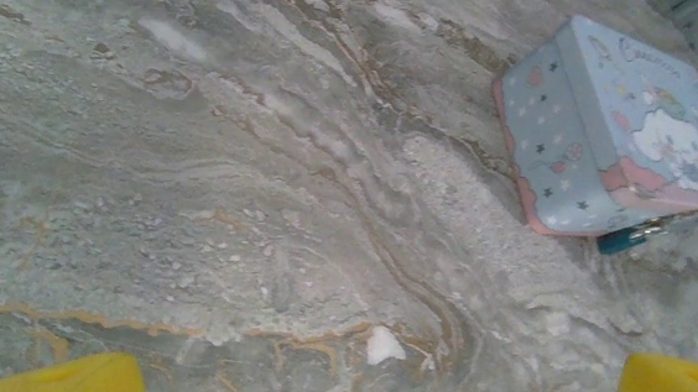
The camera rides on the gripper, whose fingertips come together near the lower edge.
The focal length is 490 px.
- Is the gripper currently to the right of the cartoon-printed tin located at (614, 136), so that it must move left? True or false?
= False
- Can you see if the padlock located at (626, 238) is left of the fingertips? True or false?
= False
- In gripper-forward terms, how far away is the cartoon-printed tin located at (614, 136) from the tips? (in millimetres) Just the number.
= 199
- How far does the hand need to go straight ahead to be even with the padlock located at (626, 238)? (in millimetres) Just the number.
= 232
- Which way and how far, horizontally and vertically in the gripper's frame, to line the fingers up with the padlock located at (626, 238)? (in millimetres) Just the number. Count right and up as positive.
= (178, -102)
